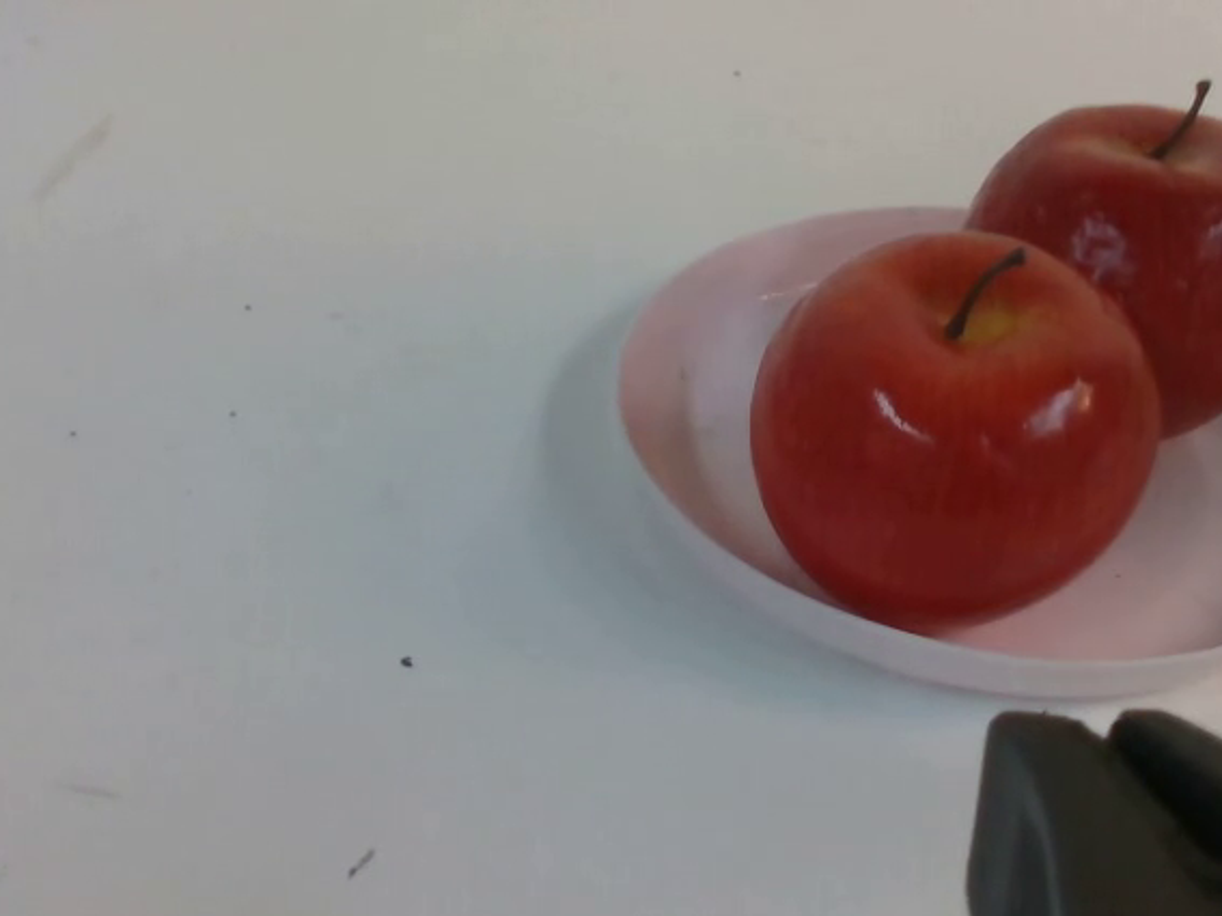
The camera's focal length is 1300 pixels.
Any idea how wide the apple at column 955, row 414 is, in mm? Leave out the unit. 76
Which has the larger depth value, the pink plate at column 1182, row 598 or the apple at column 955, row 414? pink plate
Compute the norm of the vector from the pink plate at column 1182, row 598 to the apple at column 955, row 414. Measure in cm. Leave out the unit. 9.4
